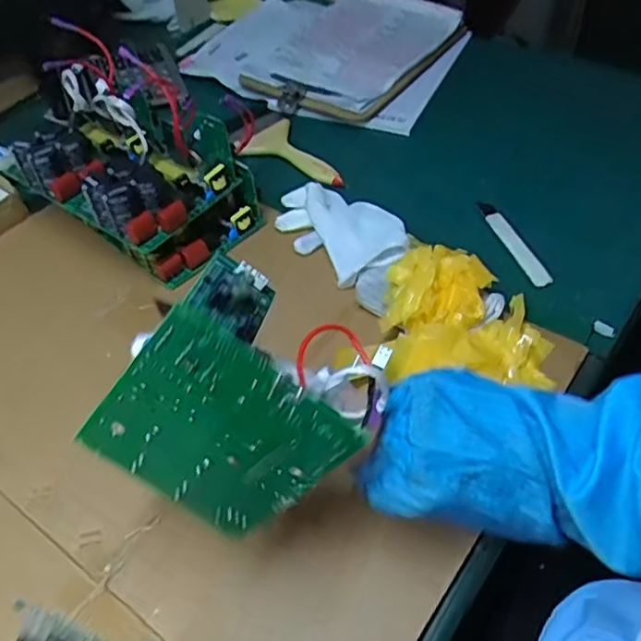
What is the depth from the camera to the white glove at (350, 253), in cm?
64.8
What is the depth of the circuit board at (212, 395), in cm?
37.3
